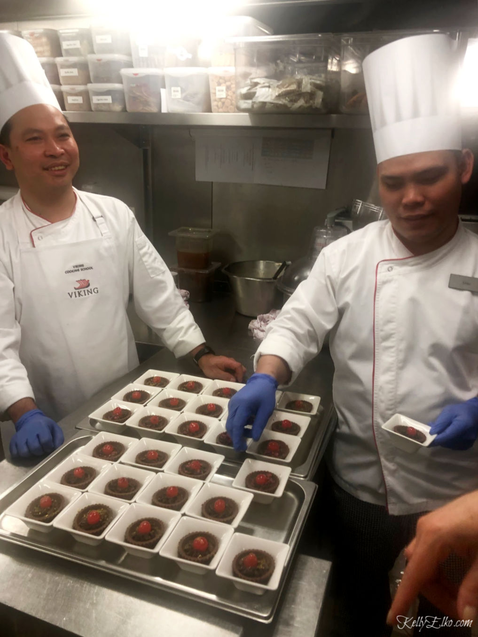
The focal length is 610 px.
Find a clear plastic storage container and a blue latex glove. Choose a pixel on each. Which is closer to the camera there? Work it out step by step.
Clear plastic storage container: pixel (287, 73), depth ≈ 139.1 cm
Blue latex glove: pixel (250, 407), depth ≈ 107.3 cm
Compare the depths: 107.3 < 139.1
Closer to the camera: blue latex glove
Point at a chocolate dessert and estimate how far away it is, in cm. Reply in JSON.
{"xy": [254, 565], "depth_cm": 85.2}
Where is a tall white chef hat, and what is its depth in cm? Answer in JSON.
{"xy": [413, 96], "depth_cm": 107.3}
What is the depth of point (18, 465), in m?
1.066
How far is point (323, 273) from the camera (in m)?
1.189
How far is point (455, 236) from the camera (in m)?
1.112
